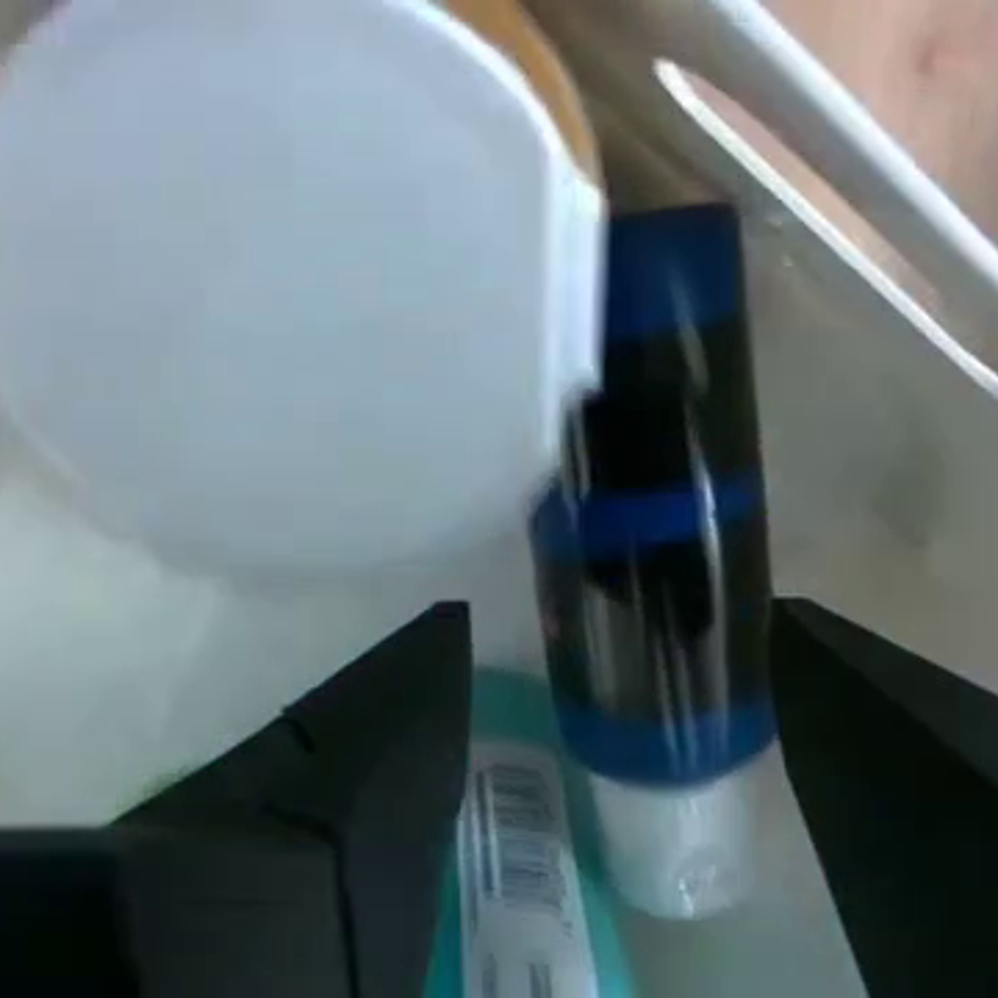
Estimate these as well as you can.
How far are the fingers' ends from the blue-and-black bottle at x=644, y=638, in mm? Answer in JSON.
=> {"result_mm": 7}
